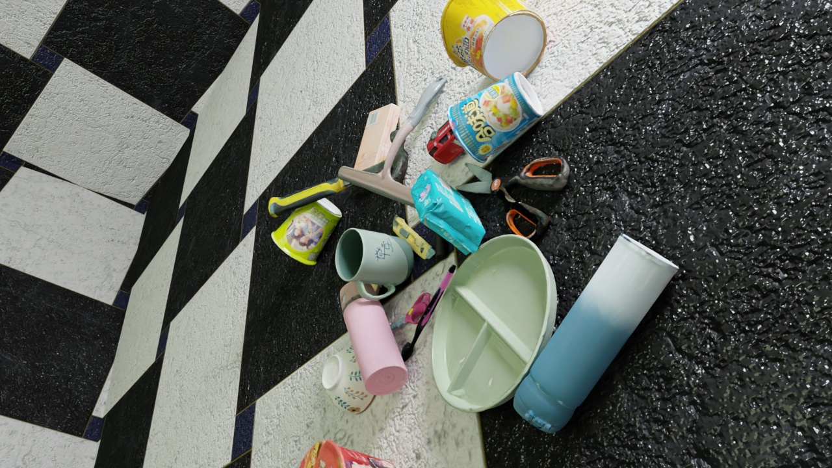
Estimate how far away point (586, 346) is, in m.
0.578
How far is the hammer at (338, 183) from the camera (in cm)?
116.0
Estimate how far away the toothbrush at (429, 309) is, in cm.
86.3
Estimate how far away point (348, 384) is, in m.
0.940
